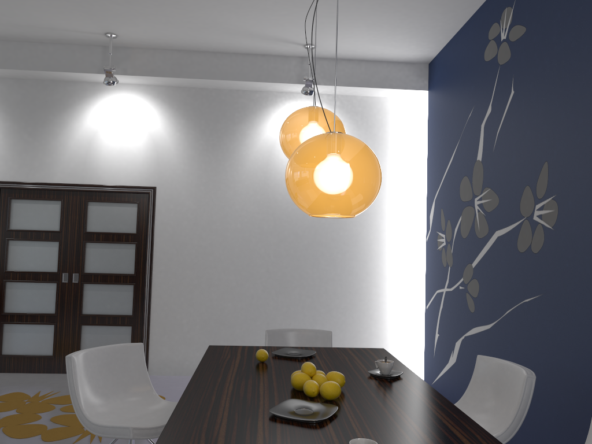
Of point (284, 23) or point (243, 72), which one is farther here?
point (243, 72)

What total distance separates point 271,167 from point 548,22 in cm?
322

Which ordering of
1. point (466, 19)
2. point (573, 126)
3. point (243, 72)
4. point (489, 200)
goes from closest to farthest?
point (573, 126), point (489, 200), point (466, 19), point (243, 72)

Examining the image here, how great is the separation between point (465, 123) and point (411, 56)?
1294 mm

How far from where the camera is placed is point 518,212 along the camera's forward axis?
3.57m

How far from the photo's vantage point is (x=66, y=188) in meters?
5.61

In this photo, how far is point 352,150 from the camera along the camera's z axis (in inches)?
69.4

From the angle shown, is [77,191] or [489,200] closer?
[489,200]

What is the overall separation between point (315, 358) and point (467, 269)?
2.05 m

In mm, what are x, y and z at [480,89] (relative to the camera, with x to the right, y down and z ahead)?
(1536, -1102, 4277)

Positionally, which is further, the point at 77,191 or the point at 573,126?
the point at 77,191

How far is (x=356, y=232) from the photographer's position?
5.81 m

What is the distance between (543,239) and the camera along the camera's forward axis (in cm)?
324

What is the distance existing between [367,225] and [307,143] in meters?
4.08

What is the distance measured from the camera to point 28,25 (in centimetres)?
497

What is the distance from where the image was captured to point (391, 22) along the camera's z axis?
4.67 meters

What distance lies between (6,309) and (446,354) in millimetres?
4616

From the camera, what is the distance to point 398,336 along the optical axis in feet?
19.0

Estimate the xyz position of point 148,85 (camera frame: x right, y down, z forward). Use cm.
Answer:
(-165, -153, 574)

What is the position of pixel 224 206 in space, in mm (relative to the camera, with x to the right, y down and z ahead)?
(-798, -171, 5727)

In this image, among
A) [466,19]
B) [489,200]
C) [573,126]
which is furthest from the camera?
[466,19]

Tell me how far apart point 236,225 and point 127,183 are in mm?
1290

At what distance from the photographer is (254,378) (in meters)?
2.44
